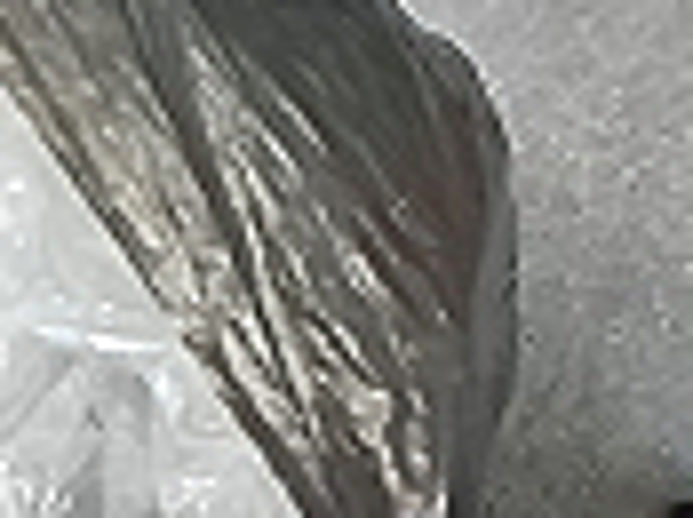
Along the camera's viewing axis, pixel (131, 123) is 125 millimetres out.
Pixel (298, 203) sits 130 millimetres from the camera.
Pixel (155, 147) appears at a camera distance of 124 millimetres.
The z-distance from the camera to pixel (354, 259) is 131 millimetres.
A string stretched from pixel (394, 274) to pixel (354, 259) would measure 8 millimetres.
